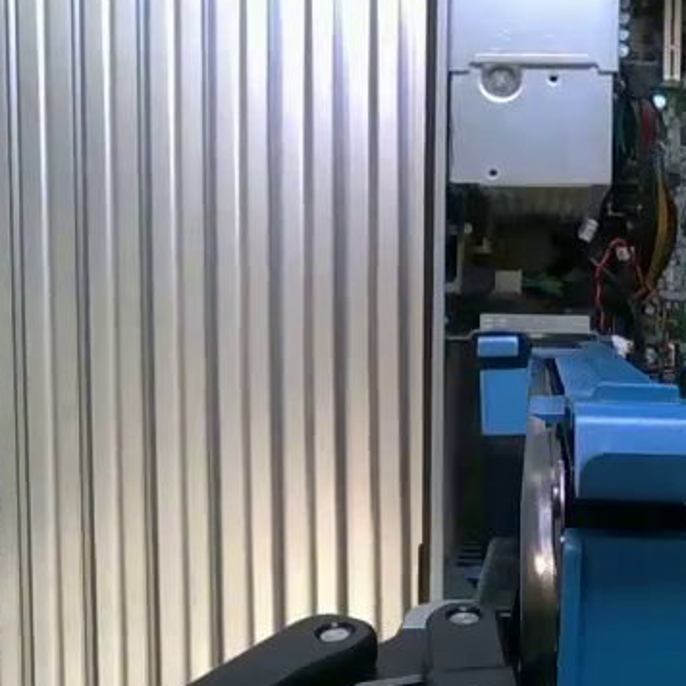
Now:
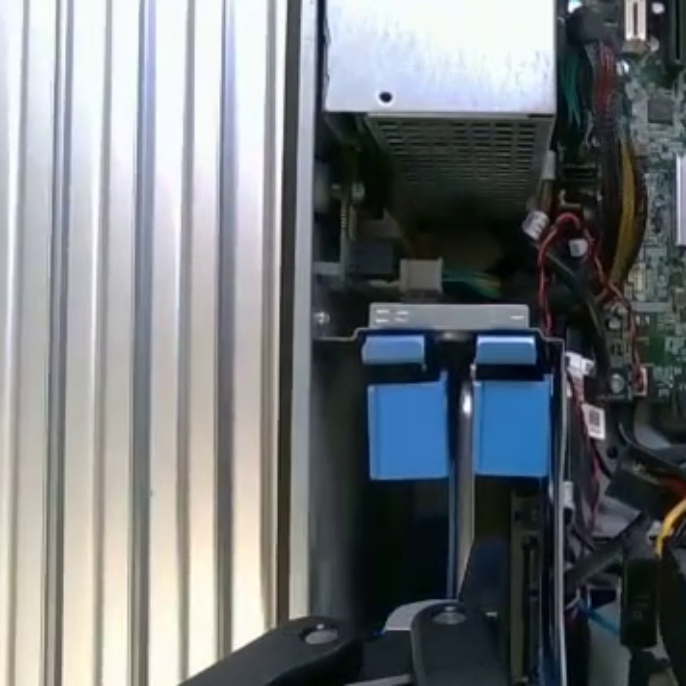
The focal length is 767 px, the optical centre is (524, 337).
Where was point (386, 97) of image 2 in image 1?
[493, 172]
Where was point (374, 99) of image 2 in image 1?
[485, 174]
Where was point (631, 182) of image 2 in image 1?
[665, 207]
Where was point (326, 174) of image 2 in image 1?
[448, 221]
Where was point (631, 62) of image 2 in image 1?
[667, 95]
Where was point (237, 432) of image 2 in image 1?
[352, 389]
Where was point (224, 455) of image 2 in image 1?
[342, 407]
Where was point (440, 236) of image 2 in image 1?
[513, 237]
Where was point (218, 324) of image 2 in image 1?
[336, 305]
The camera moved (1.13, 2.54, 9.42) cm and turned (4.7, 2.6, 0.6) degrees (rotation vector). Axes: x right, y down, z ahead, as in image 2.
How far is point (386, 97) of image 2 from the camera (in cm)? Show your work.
Match in image 1: (493, 172)
Lens distortion: small
With the camera's turn undone = (493, 172) rotated by (-4.7, -2.6, -0.6) degrees = (457, 237)
Shift in y = 237 - 97 = 140 px
Pixels from centre = 237 - 337 = -100 px
Depth = (focal length × move down - pixels from centre × move ahead) / shift = (767 × 2.54 - (-100) × 9.42) / 140 = (1948.18 - (-942)) / 140 = 2890.18 / 140 = 20.6 cm
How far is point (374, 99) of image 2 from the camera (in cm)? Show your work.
Match in image 1: (485, 174)
Lens distortion: small
With the camera's turn undone = (485, 174) rotated by (-4.7, -2.6, -0.6) degrees = (449, 239)
Shift in y = 239 - 99 = 140 px
Pixels from centre = 239 - 337 = -98 px
Depth = (focal length × move down - pixels from centre × move ahead) / shift = (767 × 2.54 - (-98) × 9.42) / 140 = (1948.18 - (-923.16)) / 140 = 2871.34 / 140 = 20.5 cm
